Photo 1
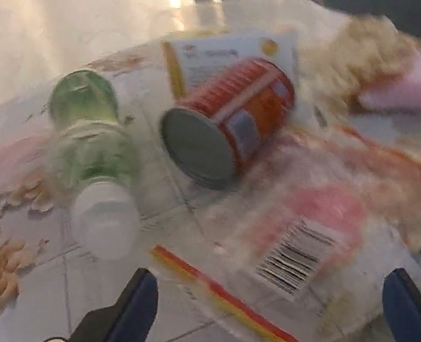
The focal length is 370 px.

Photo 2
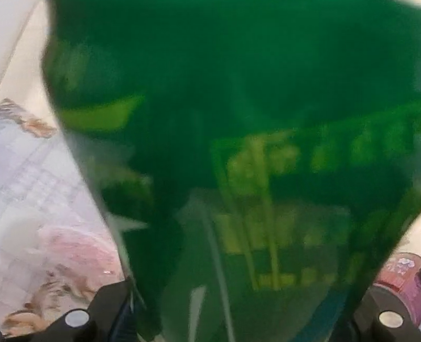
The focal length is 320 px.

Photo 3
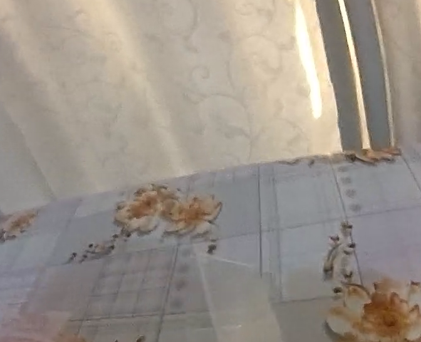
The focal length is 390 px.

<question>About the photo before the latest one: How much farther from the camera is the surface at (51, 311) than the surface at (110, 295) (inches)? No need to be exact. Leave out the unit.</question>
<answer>6</answer>
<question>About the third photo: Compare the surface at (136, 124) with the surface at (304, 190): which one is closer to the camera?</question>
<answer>surface at (304, 190)</answer>
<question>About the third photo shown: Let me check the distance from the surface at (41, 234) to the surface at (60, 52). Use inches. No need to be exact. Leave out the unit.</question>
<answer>28</answer>
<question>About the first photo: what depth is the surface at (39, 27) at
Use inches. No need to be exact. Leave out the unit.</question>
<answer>40</answer>
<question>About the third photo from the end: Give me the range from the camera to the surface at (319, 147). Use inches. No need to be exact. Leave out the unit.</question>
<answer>9</answer>
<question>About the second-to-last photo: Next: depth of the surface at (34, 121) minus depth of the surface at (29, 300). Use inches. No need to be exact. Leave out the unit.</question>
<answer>10</answer>
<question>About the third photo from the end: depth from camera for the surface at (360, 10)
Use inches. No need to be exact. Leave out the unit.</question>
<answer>40</answer>
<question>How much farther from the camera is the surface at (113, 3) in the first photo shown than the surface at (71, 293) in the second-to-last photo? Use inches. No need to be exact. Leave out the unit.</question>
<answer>30</answer>
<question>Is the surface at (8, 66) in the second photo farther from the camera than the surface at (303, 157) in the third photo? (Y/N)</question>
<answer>Y.</answer>
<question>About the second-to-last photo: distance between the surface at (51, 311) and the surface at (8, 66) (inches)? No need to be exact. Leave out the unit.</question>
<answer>47</answer>
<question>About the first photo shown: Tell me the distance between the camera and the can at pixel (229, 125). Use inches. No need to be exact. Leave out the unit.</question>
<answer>9</answer>
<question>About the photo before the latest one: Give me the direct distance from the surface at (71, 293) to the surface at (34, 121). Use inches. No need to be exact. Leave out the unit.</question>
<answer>13</answer>
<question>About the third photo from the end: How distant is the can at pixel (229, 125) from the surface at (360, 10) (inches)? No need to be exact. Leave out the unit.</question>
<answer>40</answer>
